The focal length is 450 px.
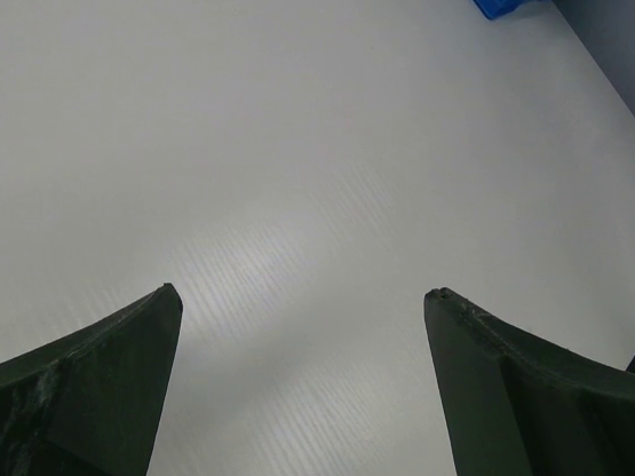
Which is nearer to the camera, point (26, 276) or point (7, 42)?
point (26, 276)

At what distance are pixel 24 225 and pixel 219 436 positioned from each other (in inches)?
5.58

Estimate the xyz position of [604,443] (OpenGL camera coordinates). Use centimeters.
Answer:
(3.6, -2.6, -5.5)

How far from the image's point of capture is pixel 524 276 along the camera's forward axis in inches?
14.38

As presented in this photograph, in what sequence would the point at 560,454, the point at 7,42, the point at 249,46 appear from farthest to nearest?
the point at 249,46, the point at 7,42, the point at 560,454

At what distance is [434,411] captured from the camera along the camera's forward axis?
0.282 m

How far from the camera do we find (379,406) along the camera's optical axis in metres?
0.266

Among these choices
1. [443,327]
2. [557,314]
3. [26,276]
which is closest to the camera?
[443,327]

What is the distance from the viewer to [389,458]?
10.15 inches

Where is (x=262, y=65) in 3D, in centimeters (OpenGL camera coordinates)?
(-4.0, 12.4, -32.4)

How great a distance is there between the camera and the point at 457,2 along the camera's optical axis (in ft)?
1.556

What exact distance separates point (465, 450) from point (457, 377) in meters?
0.017

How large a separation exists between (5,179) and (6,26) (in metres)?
0.096

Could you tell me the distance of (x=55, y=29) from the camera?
265 mm

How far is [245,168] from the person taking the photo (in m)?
0.286

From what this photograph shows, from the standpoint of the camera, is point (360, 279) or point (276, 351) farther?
point (360, 279)

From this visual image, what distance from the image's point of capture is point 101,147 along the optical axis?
25.0 centimetres

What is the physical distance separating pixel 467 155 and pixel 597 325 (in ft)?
0.614

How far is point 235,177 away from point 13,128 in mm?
119

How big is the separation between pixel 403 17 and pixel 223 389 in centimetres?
36.7

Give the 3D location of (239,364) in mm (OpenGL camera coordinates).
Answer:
(-42, -68, -239)

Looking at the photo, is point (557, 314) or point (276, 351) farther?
point (557, 314)

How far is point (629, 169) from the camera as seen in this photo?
20.01 inches
